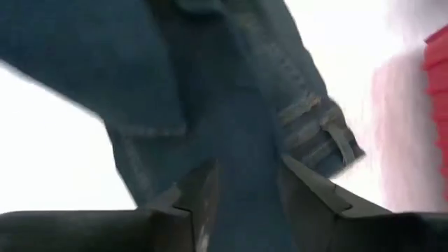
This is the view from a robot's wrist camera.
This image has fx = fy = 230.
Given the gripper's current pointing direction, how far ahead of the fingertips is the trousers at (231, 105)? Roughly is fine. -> I'd say 17 centimetres.
